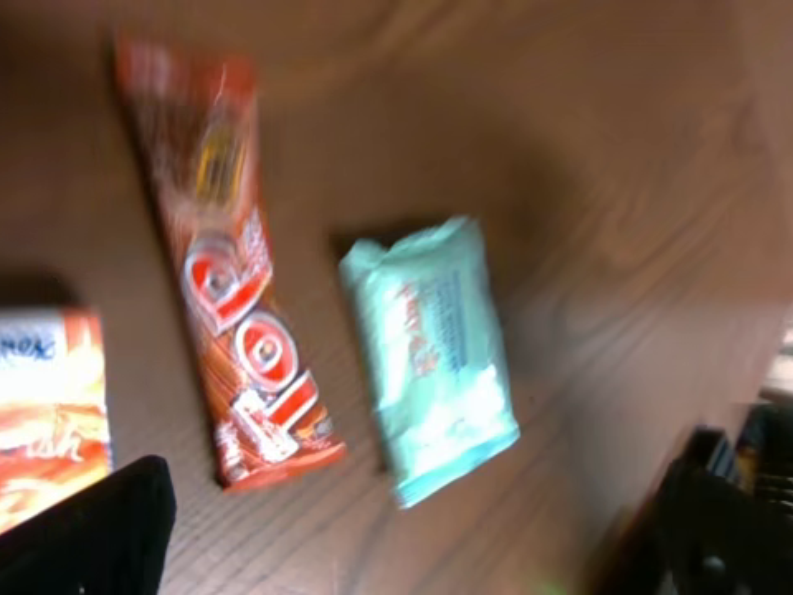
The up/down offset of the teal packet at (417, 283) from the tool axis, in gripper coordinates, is 3.1 cm down.
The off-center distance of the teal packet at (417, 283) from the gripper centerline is 0.3 cm right.
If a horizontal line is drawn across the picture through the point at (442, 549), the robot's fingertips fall above it.
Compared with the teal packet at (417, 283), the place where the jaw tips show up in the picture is lower.
